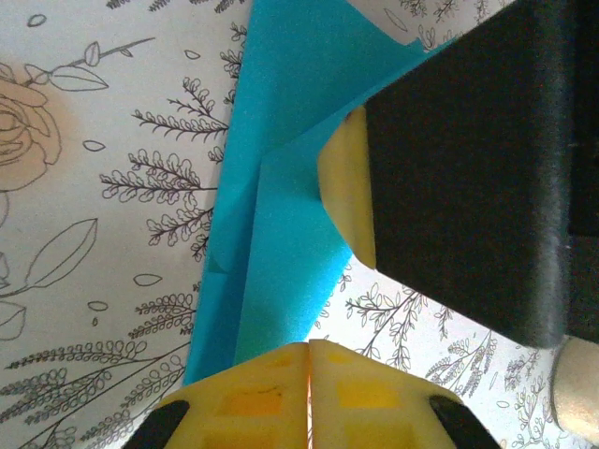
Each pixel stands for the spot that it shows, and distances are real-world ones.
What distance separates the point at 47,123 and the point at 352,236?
0.252ft

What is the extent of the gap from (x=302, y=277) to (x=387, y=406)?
6.0 cm

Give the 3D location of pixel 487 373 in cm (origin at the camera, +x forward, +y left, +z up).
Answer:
(19.0, -9.7, -7.8)

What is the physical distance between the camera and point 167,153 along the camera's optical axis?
10.1cm

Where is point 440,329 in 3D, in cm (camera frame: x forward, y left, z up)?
(16.8, -6.4, -4.8)

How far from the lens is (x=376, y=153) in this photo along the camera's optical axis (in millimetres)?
75

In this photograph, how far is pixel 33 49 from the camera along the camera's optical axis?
0.084m

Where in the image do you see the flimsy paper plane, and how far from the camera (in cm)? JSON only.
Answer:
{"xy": [271, 234], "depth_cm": 11.7}

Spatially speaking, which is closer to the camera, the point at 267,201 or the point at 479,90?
the point at 479,90

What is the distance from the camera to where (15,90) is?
8.2 cm

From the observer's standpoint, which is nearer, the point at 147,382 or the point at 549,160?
the point at 549,160

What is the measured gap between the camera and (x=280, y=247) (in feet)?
0.389

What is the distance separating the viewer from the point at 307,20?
12.3cm

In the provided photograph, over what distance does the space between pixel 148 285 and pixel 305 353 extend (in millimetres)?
47

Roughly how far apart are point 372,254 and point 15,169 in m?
0.083

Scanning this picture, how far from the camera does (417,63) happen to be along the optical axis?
0.501 ft

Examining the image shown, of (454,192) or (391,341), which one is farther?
(391,341)

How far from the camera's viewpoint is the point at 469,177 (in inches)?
2.46
